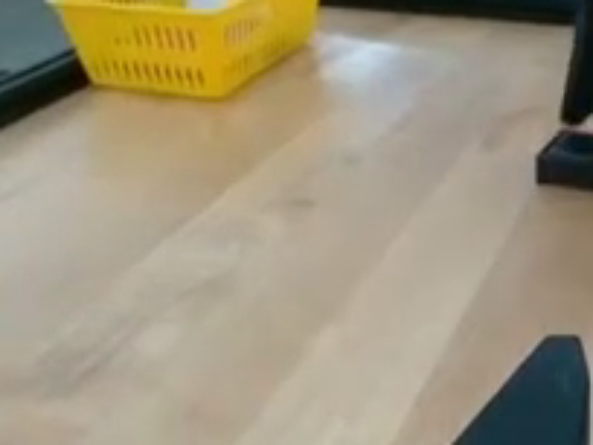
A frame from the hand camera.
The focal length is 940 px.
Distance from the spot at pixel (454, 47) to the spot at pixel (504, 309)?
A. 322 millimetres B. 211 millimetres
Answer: A.
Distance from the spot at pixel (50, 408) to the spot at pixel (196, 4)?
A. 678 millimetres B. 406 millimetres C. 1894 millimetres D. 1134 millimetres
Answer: B.
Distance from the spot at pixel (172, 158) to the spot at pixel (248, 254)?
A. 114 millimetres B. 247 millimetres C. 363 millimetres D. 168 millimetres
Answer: A.
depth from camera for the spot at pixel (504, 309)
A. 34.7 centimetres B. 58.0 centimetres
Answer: A.
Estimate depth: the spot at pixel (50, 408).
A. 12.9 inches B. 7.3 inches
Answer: A.
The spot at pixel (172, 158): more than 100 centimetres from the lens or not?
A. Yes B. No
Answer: B.
